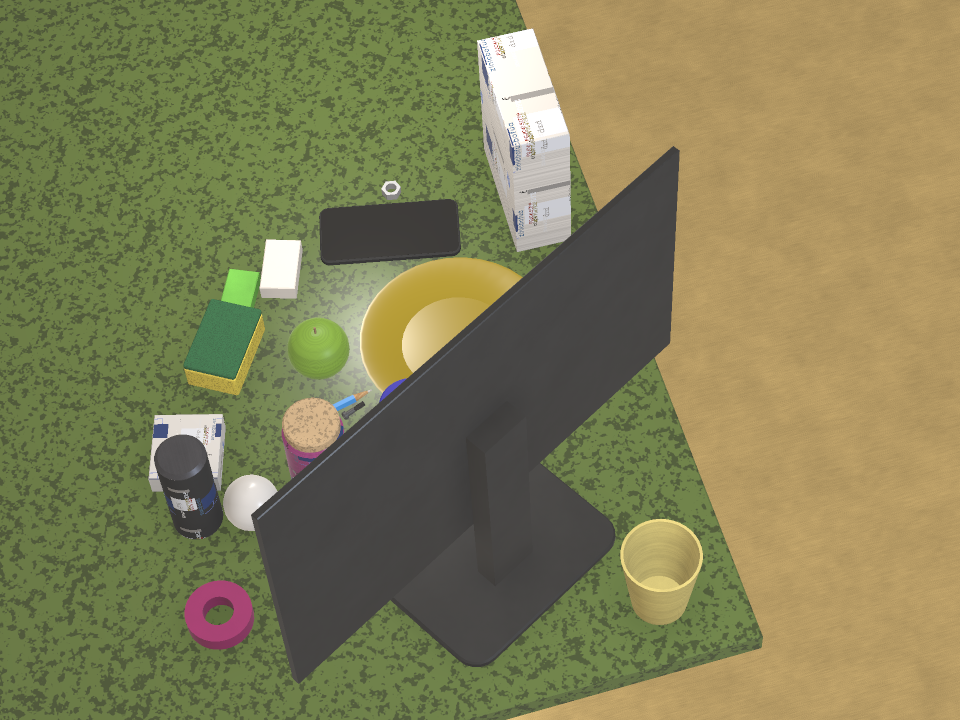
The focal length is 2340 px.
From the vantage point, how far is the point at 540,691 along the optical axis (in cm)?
234.1

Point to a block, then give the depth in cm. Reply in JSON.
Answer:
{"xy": [241, 287], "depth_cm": 259.8}

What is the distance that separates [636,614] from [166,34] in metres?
0.953

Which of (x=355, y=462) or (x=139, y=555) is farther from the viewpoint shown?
(x=139, y=555)

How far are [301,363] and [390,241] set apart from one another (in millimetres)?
207

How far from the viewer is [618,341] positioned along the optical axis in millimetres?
2319

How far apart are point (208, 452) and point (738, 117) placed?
1.490m

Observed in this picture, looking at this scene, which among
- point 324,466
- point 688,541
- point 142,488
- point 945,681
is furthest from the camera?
point 945,681

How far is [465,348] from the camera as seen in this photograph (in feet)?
6.772

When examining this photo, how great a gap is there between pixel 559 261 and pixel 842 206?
1.582 meters

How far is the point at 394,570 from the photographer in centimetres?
224.5

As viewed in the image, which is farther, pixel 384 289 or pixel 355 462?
pixel 384 289

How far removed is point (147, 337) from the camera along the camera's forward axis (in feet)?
8.494

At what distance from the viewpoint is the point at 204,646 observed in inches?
93.77

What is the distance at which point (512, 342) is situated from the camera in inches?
83.91

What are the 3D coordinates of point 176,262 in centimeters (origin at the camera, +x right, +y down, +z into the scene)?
(-34.2, -11.0, 264.2)

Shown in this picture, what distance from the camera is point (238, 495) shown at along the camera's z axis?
2.412 meters

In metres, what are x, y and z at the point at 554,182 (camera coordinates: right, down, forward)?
(0.081, -0.192, 2.538)
